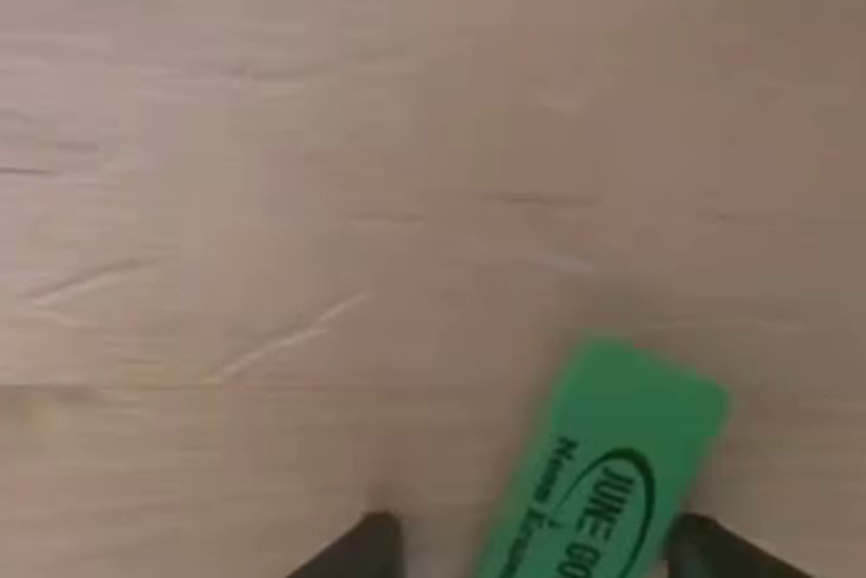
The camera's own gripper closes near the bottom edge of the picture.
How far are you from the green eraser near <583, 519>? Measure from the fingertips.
Estimated at 0.008 m.
